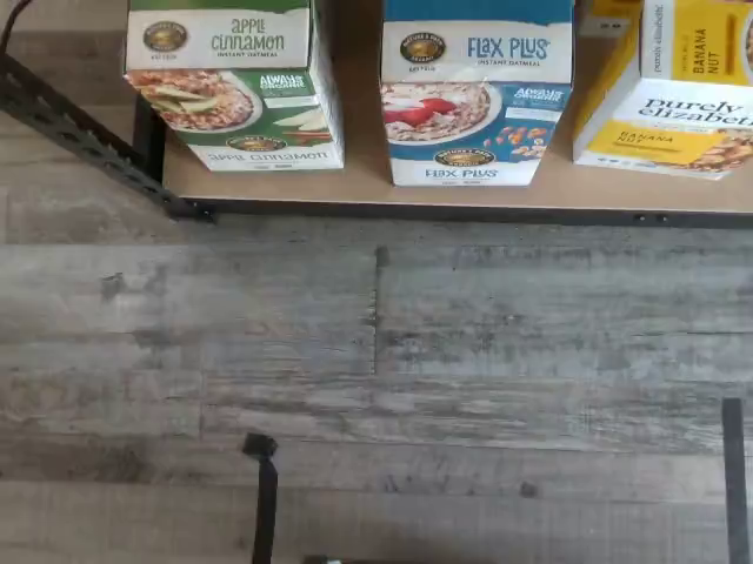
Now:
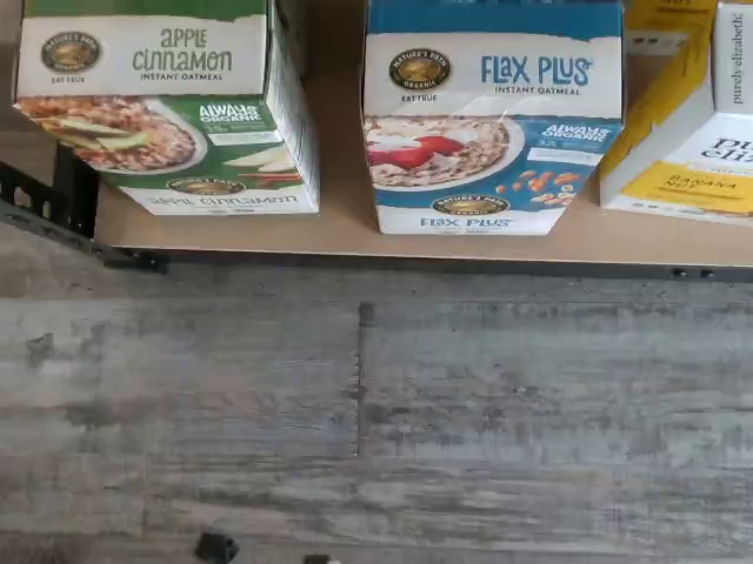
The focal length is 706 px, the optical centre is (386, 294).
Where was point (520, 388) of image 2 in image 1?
[509, 316]
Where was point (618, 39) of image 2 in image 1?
[569, 24]
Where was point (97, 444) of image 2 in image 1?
[161, 363]
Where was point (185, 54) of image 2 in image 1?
[249, 38]
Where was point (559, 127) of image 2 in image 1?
[525, 90]
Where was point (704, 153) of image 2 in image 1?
[640, 111]
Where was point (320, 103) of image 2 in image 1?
[344, 79]
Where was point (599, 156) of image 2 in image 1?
[558, 114]
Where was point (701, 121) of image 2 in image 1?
[633, 86]
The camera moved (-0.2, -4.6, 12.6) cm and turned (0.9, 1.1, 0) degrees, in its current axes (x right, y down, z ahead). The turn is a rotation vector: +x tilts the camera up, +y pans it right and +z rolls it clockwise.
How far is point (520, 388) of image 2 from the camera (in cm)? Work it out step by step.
Same point in image 1: (509, 316)
Lens distortion: small
Without the rotation = (509, 316) rotated by (-0.9, -1.1, 0) degrees = (495, 327)
Disparity in y = 327 − 388 = -61 px
Pixels from centre = 327 − 294 = 33 px
Depth = (focal length × move down − pixels from centre × move ahead) / disparity = (706 × (-4.6) − 33 × 12.6) / (-61) = (-3247.6 − 415.8) / (-61) = -3663.4 / (-61) = 60.1 cm
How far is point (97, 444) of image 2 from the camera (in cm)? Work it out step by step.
Same point in image 1: (161, 363)
Lens distortion: small
Without the rotation = (161, 363) rotated by (-0.9, -1.1, 0) degrees = (146, 375)
Disparity in y = 375 − 444 = -69 px
Pixels from centre = 375 − 294 = 81 px
Depth = (focal length × move down − pixels from centre × move ahead) / disparity = (706 × (-4.6) − 81 × 12.6) / (-69) = (-3247.6 − 1020.6) / (-69) = -4268.2 / (-69) = 61.9 cm
